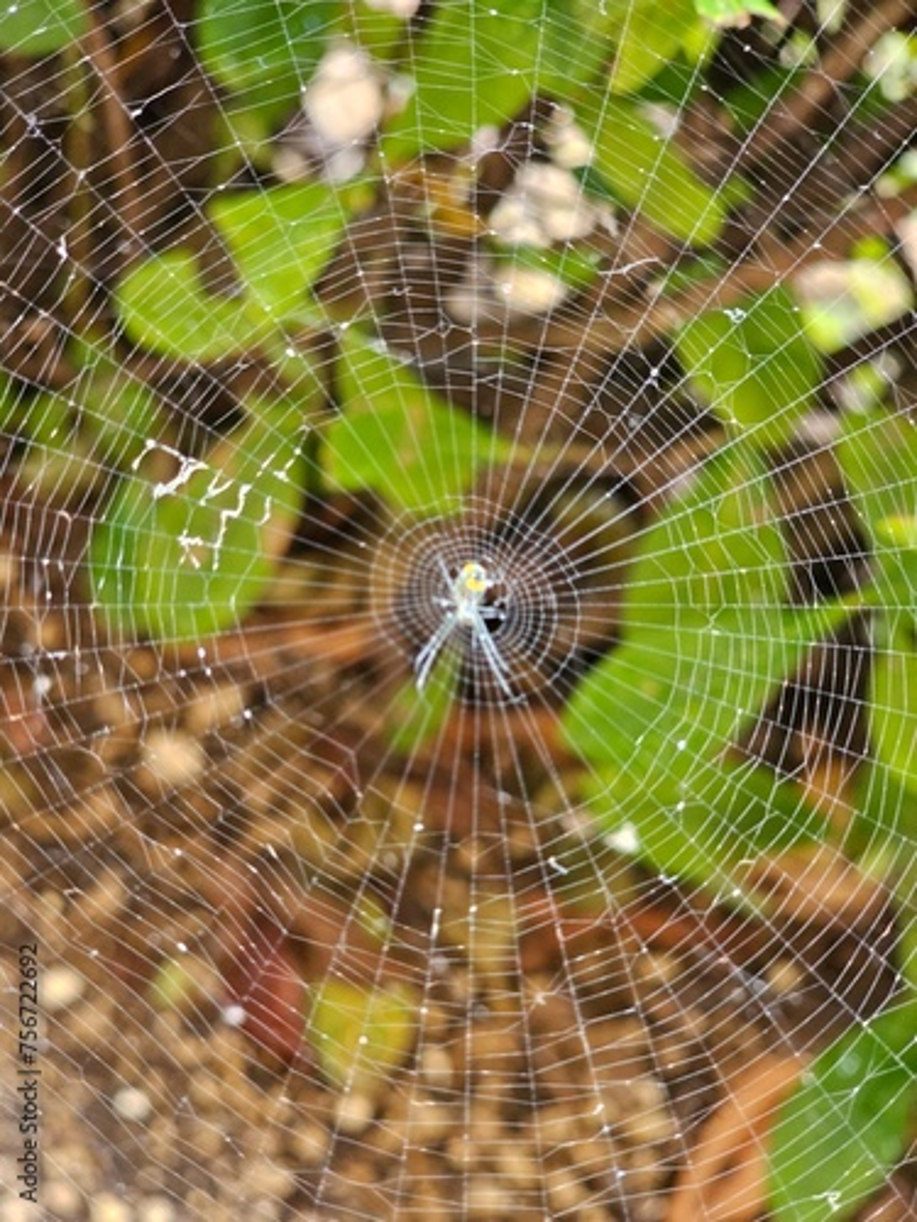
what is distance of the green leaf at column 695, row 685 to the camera 18.2 inches
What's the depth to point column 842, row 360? 17.7 inches
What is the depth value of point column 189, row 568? 18.1 inches
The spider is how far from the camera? 18.9 inches
